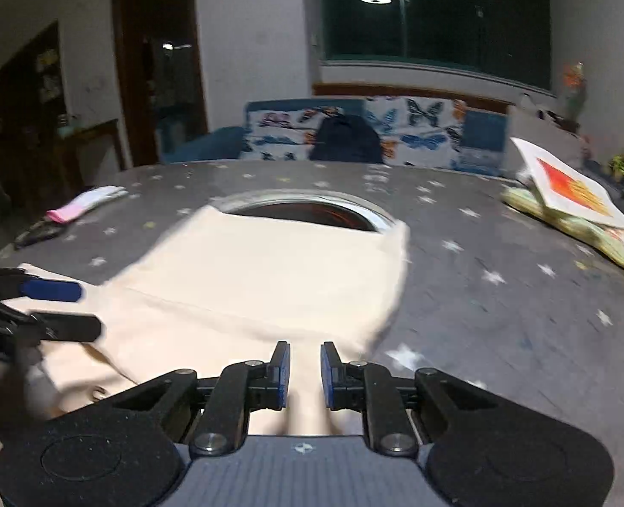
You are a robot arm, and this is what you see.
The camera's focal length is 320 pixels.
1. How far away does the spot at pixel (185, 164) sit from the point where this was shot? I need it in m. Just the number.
0.74
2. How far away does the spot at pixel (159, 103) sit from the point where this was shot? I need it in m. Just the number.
3.08
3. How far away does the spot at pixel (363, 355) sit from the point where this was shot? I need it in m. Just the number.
0.22
